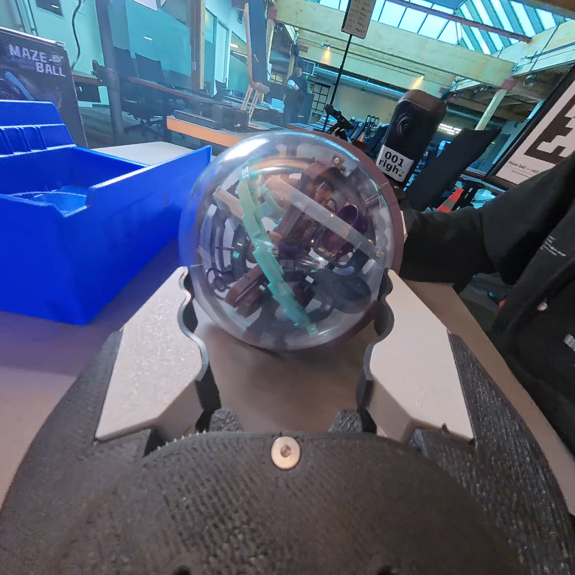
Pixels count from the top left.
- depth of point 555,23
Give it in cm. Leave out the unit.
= 415.4
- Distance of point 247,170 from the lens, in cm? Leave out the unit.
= 13.1
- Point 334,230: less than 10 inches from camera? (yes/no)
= yes
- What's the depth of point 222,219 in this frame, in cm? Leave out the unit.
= 13.4
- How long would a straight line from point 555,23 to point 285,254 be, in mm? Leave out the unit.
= 7617
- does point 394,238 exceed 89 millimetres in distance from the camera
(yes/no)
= yes
